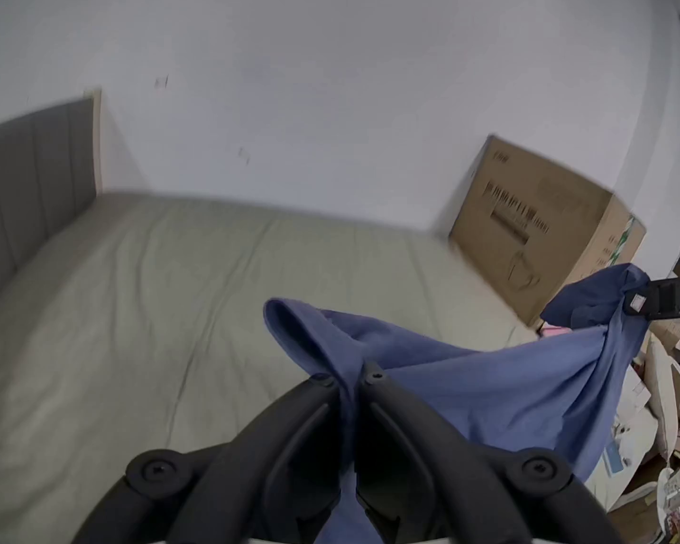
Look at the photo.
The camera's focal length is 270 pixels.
Q: For this photo, is the surface at 308,109 or the surface at 133,230 closer to the camera?
A: the surface at 133,230
Q: Could you estimate how far the surface at 232,359 is from the camera? In centimetres, please.
A: 42.6cm
Q: Tell me the distance from the viewpoint to the surface at 319,260. In centimetres, please.
A: 74.1cm
Q: how far the surface at 308,109 from the surface at 232,359
In centimetres, please.
A: 77.5cm
Q: Which one is more distant from the lens: the surface at 262,58 or the surface at 144,383?
A: the surface at 262,58
Q: For this image, determine the depth of the surface at 462,271. In centimetres, please.
A: 92.1cm
Q: Quick check: how far is the surface at 144,383 from the surface at 462,271? In centimetres, please.
A: 97.2cm
